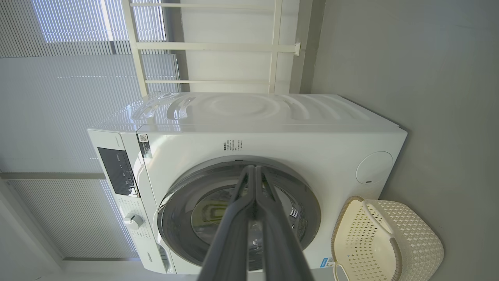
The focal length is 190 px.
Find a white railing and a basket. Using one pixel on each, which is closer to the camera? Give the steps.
White railing: at (274, 48), depth ≈ 101.3 cm
Basket: at (373, 258), depth ≈ 58.0 cm
Comparison: 58.0 < 101.3
Closer: basket
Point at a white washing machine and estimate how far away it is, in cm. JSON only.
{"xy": [177, 143], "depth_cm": 43.9}
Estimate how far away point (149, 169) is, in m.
0.473
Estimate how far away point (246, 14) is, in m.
1.034
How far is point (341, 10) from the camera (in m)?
0.767
